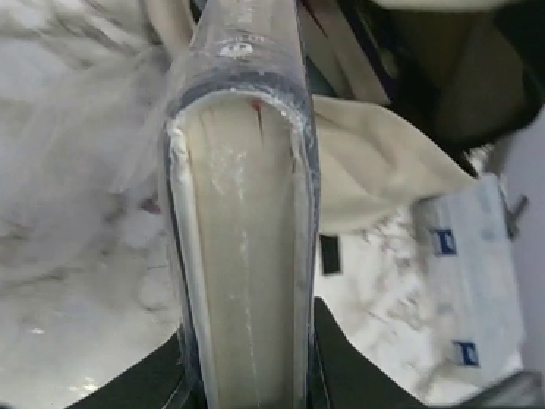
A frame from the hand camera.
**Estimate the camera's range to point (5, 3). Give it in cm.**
29.8 cm.

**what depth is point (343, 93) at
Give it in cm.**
46.0 cm.

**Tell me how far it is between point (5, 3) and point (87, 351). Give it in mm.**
183 mm.

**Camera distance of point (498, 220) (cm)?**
64.0 cm.

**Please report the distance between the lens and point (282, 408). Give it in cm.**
8.4 cm.

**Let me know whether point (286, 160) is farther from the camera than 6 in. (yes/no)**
No.

